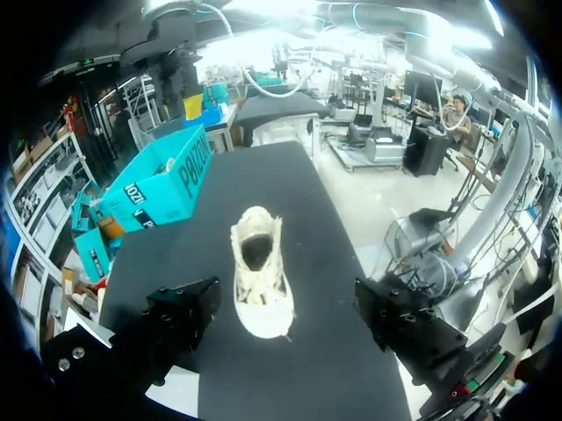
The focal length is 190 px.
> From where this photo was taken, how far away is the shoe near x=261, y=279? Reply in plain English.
About 25.6 centimetres from the camera.
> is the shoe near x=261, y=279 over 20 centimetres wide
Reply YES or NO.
NO.
